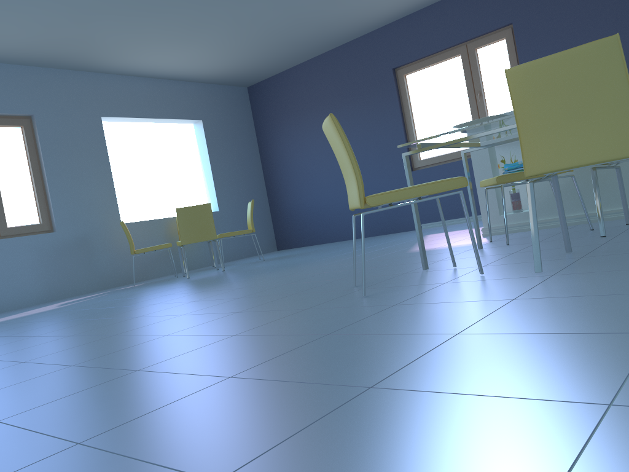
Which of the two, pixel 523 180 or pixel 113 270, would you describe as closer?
pixel 523 180

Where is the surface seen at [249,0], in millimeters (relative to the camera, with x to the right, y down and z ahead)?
(-622, -2234, 5180)

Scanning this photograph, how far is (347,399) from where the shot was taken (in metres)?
0.93

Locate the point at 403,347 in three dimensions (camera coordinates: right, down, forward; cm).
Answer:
(20, 25, 121)

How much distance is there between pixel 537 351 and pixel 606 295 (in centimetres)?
47

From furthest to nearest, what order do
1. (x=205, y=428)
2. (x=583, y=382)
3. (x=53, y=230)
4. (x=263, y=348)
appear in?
1. (x=53, y=230)
2. (x=263, y=348)
3. (x=205, y=428)
4. (x=583, y=382)

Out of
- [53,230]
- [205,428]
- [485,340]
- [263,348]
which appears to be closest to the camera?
[205,428]

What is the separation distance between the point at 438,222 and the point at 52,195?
14.2 feet

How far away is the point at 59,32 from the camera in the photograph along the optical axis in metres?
5.12

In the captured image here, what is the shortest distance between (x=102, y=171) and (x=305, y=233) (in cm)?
288

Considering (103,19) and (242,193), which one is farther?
(242,193)

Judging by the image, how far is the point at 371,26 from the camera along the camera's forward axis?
6.53 meters

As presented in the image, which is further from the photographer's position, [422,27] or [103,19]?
[422,27]

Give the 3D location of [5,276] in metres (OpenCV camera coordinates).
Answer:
(-3.04, 0.40, 5.37)

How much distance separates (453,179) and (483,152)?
1.87m

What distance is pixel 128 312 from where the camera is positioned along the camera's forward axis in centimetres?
310

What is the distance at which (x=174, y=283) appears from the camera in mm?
4931

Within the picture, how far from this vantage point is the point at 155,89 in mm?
6957

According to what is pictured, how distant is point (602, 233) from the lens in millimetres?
2542

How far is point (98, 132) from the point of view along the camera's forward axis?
629 cm

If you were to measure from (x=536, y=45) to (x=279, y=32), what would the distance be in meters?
2.74

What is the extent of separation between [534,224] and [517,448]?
53.0 inches

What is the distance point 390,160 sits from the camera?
6.77 meters
